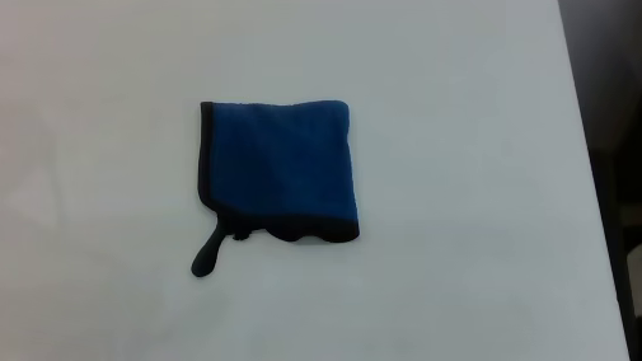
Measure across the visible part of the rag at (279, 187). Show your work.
Actual size ≈ 11.1 cm
Endpoints: (199, 189), (353, 187)
Size in the image = √((353 − 199)² + (189 − 187)²) = 154 px
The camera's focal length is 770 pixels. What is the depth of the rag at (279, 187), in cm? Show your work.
Depth = focal length × actual size ÷ size in the image = 770 × 11.1 ÷ 154 = 55.5 cm
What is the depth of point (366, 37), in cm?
63.8
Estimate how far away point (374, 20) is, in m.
0.647
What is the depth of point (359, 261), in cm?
53.6
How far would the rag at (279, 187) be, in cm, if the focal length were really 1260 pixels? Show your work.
Depth = focal length × actual size ÷ size in the image = 1260 × 11.1 ÷ 154 = 90.8 cm
